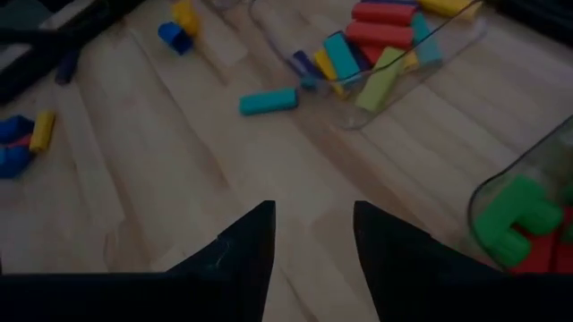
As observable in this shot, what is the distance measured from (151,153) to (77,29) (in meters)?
0.363

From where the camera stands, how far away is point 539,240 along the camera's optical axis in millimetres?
213

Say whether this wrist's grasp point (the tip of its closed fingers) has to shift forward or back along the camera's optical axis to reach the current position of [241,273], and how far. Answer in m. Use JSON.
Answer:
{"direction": "back", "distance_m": 0.049}

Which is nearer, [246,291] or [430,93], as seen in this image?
[246,291]

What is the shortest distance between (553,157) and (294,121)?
10.46 inches

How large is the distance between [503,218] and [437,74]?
19.4 cm

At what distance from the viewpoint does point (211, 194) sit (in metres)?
0.359

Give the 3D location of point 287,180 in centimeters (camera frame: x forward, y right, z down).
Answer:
(33.8, -0.3, 2.0)

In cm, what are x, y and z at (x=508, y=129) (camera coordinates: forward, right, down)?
(29.2, 22.1, -3.5)

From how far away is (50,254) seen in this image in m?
0.392

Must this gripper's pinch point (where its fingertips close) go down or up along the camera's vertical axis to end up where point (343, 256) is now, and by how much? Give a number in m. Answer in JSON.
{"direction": "down", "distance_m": 0.074}

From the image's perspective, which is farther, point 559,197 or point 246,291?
point 559,197

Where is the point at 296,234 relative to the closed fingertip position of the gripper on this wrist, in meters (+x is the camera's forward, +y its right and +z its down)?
(0.201, -0.004, 0.058)

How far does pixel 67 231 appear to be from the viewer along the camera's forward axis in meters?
0.400

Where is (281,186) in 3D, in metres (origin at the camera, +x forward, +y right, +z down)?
(0.337, -0.010, 0.027)

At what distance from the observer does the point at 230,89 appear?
42.0 cm

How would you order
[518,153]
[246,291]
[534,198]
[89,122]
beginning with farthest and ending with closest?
1. [89,122]
2. [518,153]
3. [534,198]
4. [246,291]

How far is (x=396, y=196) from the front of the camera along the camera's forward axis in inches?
11.70

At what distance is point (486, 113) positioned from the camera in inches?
11.98

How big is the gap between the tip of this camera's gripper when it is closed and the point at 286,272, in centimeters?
21.1

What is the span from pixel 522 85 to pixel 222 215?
35.9 centimetres

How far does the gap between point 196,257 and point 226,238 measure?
0.010 m

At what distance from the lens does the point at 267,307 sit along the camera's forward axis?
289mm

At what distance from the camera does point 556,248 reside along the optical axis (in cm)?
20.9

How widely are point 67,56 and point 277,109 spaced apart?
477 millimetres

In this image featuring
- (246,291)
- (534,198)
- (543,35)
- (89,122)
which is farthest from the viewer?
(89,122)

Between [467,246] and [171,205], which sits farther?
[171,205]
